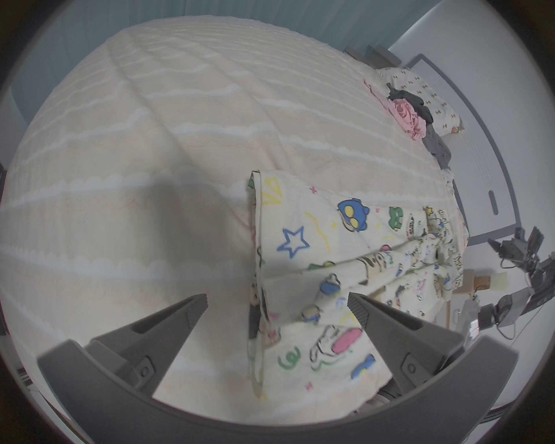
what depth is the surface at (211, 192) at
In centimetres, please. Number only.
12.1
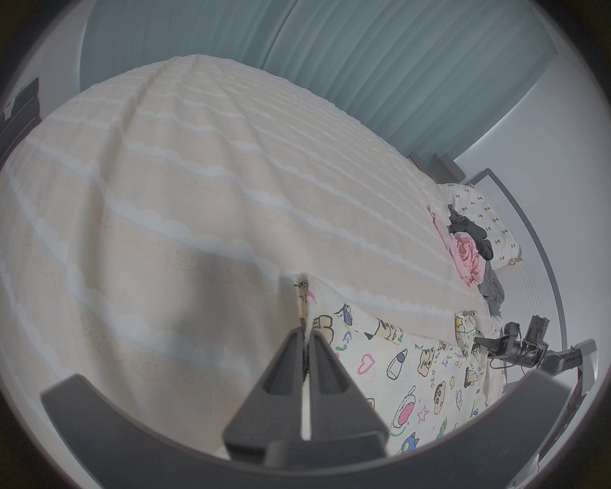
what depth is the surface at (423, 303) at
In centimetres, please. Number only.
22.4
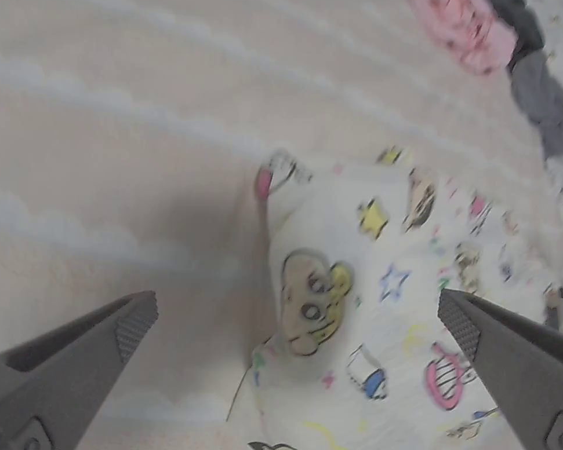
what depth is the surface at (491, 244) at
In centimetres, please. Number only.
24.4
